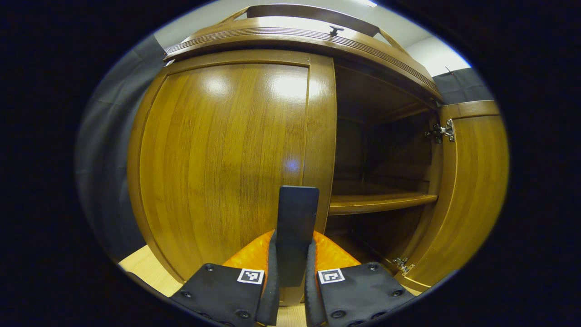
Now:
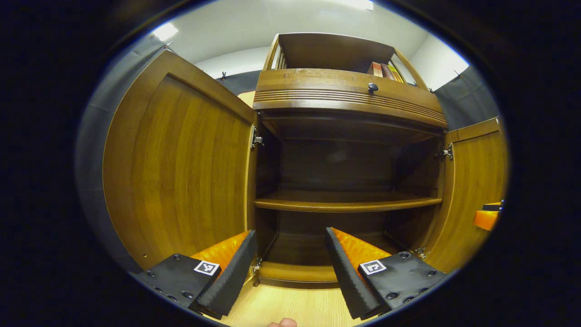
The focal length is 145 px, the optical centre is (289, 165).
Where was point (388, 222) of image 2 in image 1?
[356, 219]
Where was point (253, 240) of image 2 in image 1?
moved
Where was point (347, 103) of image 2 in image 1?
[287, 36]
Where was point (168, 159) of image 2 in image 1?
moved
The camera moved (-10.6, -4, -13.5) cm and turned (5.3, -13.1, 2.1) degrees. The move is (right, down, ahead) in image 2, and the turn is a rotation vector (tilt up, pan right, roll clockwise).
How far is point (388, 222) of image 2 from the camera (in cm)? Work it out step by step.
Match in image 1: (356, 219)
Lens distortion: too large to triangulate
Depth ~ 55.5 cm
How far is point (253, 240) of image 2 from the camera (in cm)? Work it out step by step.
Match in image 1: it moved, so can't triangulate
Depth ~ 13.9 cm
